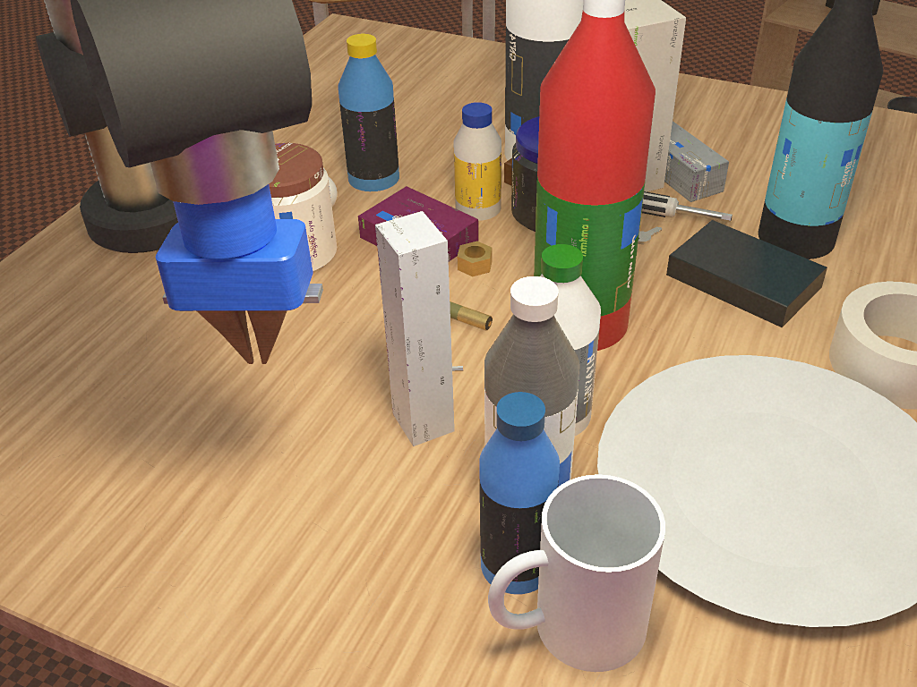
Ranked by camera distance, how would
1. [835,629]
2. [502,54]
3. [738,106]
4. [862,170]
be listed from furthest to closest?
[502,54] → [738,106] → [862,170] → [835,629]

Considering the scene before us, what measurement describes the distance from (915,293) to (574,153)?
1.114ft

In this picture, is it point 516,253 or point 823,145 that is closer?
point 823,145

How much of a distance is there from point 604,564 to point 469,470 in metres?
0.142

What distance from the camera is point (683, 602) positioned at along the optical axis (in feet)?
2.236

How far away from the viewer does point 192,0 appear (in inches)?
20.00

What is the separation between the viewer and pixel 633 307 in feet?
3.036

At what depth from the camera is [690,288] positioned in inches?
37.20

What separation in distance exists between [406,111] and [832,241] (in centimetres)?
53.6

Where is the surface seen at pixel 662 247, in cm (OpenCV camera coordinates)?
(20.6, -9.7, 99.6)

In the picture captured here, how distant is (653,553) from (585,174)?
311 millimetres

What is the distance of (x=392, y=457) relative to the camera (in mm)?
789

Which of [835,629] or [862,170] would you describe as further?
[862,170]

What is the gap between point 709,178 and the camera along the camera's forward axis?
41.22 inches

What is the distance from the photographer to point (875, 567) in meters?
0.688

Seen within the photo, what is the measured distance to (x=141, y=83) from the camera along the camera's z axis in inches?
19.57

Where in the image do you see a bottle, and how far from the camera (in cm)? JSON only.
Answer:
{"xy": [515, 487], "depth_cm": 61.7}

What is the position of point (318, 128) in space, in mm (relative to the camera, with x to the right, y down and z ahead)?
(-170, -261, 1198)
